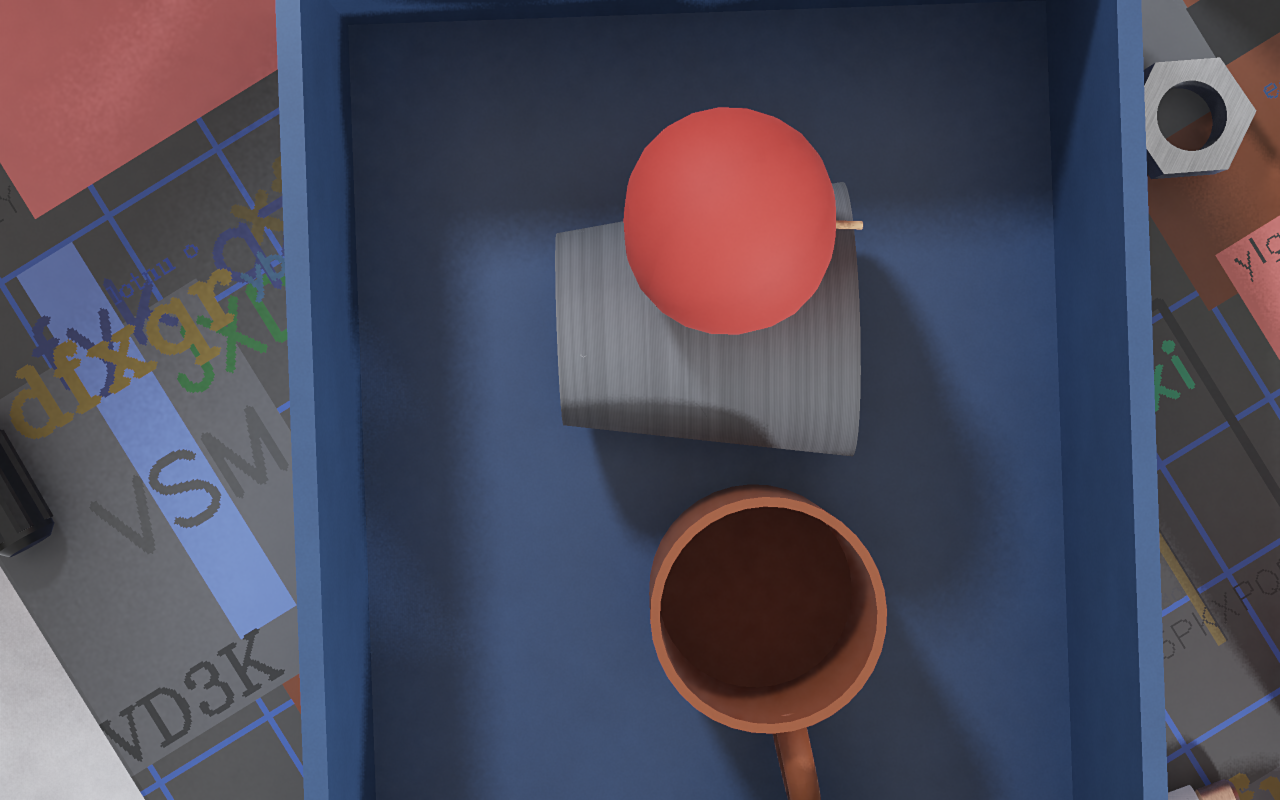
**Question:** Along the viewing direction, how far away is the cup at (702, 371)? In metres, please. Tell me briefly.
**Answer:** Along the camera's viewing axis, the cup at (702, 371) is 0.726 m out.

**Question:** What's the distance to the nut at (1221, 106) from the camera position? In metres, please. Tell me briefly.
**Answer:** Seen from the camera, the nut at (1221, 106) lies at a depth of 0.794 m.

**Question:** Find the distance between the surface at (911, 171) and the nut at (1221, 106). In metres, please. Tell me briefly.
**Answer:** Between the surface at (911, 171) and the nut at (1221, 106), the distance is 0.109 m.

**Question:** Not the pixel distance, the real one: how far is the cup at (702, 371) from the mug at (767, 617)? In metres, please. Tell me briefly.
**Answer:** A string stretched from the cup at (702, 371) to the mug at (767, 617) would measure 0.118 m.

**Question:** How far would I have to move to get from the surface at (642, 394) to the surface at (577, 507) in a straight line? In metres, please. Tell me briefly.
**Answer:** The real-world distance between the surface at (642, 394) and the surface at (577, 507) is approximately 0.086 m.

